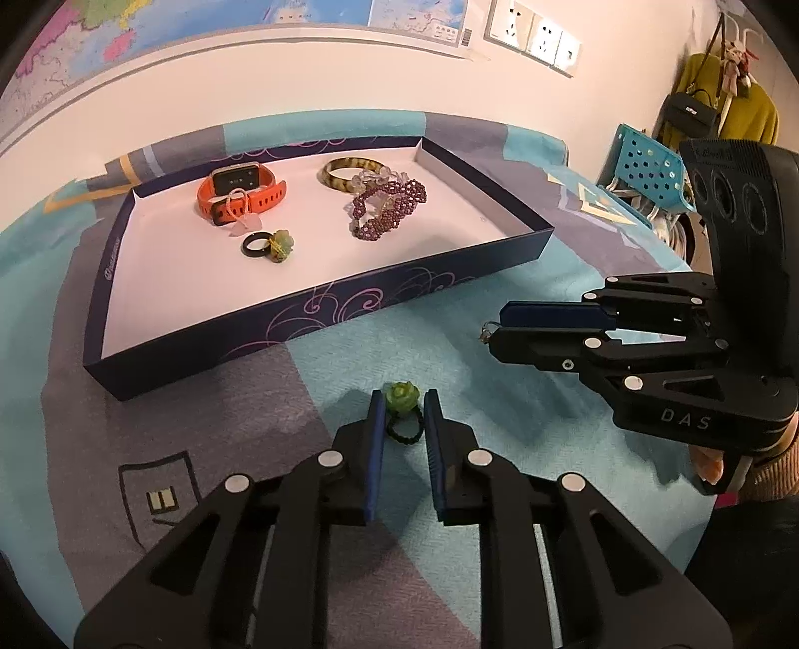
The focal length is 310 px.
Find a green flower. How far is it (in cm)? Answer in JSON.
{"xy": [403, 395], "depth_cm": 12.6}
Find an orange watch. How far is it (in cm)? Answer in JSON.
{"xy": [237, 199], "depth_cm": 18.0}
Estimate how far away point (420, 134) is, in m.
0.355
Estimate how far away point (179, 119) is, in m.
0.201
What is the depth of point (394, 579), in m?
0.083
